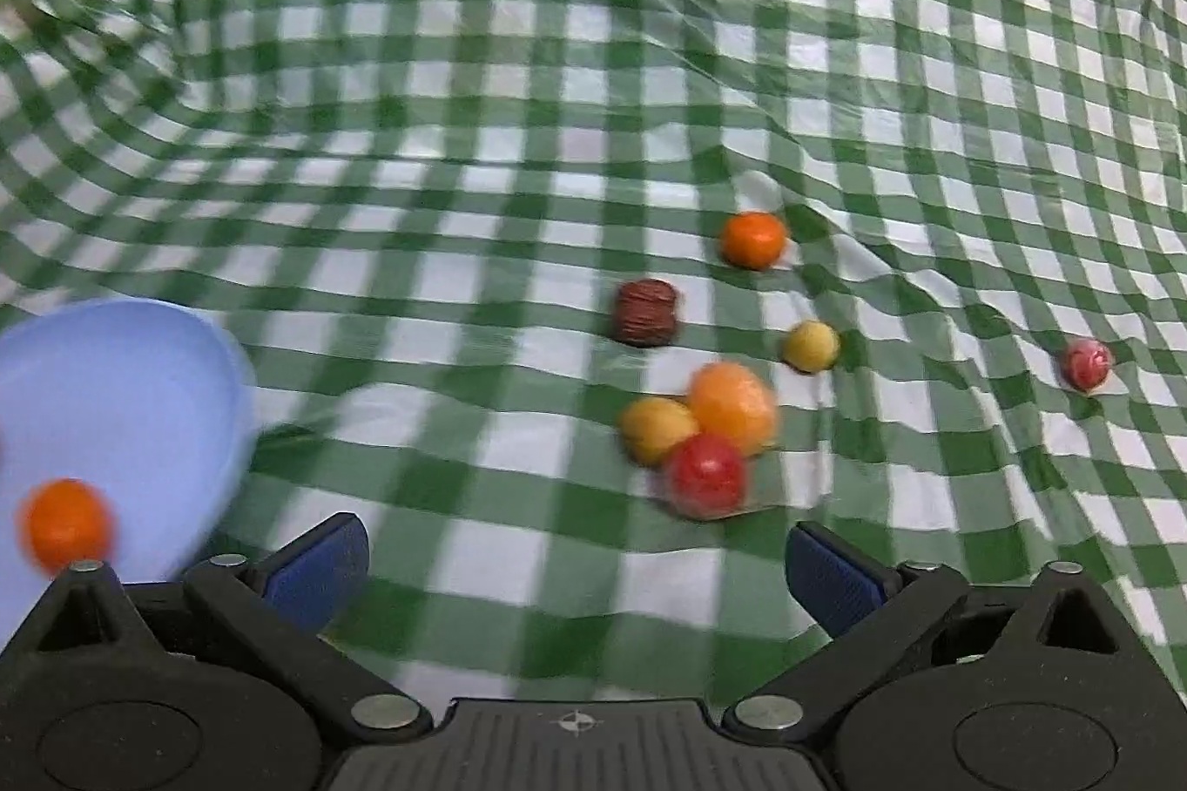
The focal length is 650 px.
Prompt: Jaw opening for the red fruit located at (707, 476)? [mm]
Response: 29 millimeters.

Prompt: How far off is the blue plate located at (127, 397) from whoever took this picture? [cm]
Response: 23.7 centimeters.

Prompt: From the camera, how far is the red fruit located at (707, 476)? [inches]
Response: 8.7 inches.

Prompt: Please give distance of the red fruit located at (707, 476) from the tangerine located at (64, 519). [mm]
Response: 224 millimeters.

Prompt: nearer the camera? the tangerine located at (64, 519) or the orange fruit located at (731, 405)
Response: The tangerine.

